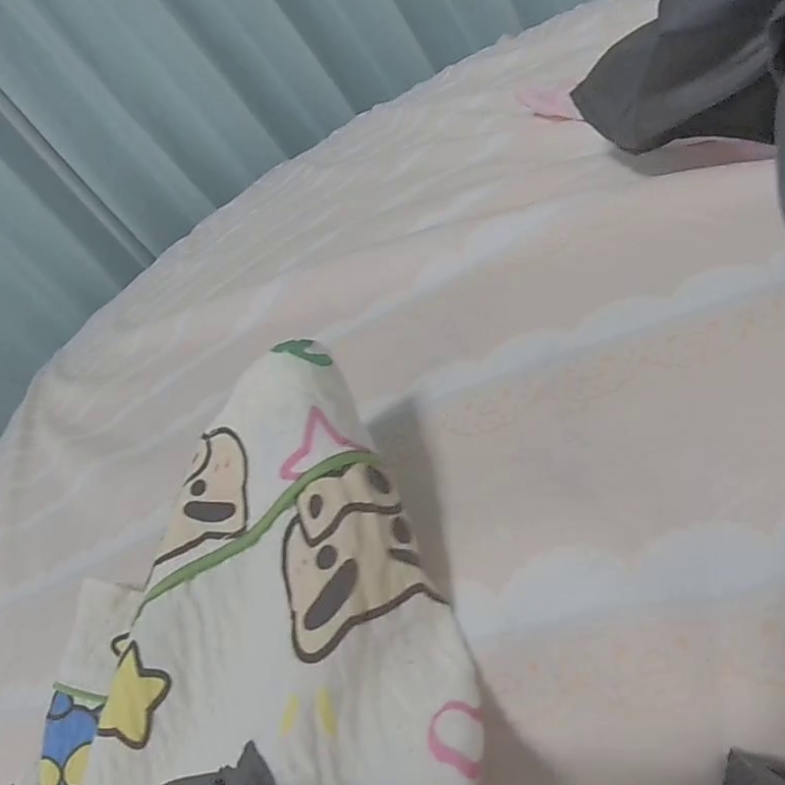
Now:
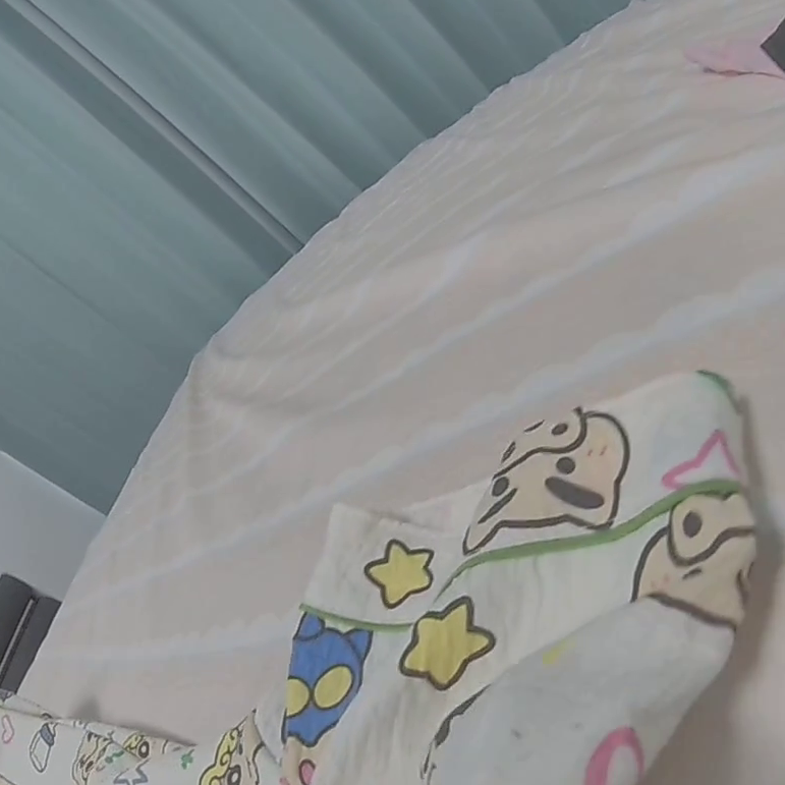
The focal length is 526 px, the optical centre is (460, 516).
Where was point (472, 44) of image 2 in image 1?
[344, 66]
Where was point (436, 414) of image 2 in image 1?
hidden
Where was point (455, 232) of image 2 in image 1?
[275, 267]
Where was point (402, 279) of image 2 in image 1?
[219, 313]
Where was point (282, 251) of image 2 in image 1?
[135, 264]
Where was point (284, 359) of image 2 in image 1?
[107, 389]
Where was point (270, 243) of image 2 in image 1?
[123, 255]
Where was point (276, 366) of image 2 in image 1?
[99, 395]
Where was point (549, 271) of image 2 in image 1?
[337, 320]
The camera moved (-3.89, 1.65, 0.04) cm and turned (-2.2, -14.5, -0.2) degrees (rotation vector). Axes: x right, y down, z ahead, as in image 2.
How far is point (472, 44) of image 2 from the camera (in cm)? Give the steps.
Same point in image 1: (344, 66)
Lens distortion: too large to triangulate
Depth by eye: about 85.0 cm
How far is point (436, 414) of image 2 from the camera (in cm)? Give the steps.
Same point in image 1: hidden, so can't triangulate
Depth by eye: about 23.0 cm
